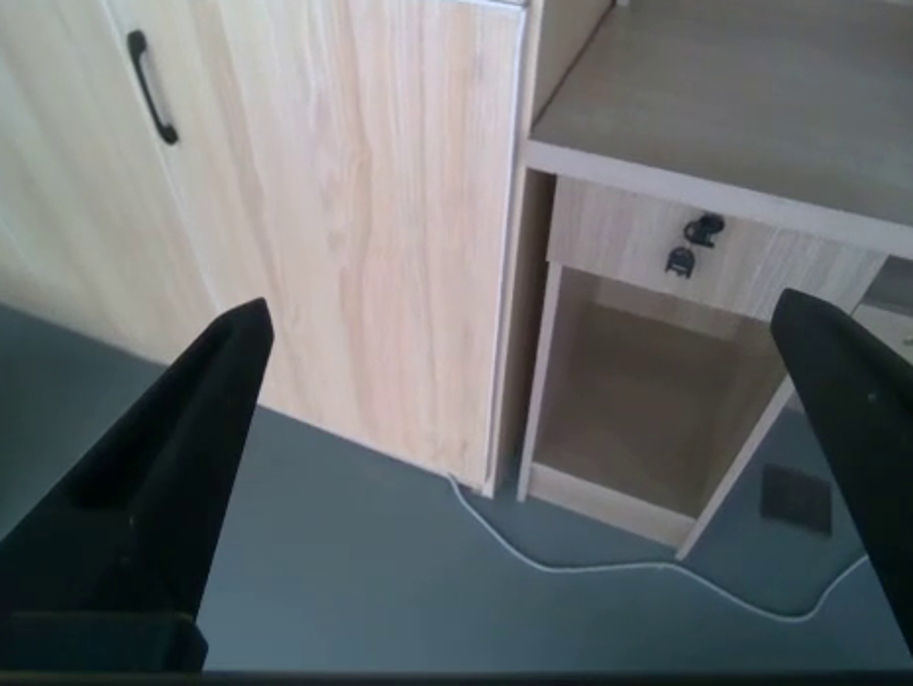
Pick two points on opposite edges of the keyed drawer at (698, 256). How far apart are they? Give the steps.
True size ≈ 27.3 cm
Opposite edges: (555, 222), (860, 295)
Size in pixels = sqrt((860 - 555)^2 + (295 - 222)^2) = 314 px
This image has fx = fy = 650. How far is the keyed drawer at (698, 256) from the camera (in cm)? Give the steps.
Distance from the camera = focal length * true size / size in pixels = 650 * 27.3 / 314 = 56.5 cm
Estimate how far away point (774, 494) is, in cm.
105.4
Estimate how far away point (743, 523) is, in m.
1.024
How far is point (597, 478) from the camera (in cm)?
95.9
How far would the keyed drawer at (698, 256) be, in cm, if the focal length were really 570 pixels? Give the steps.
Distance from the camera = focal length * true size / size in pixels = 570 * 27.3 / 314 = 49.6 cm
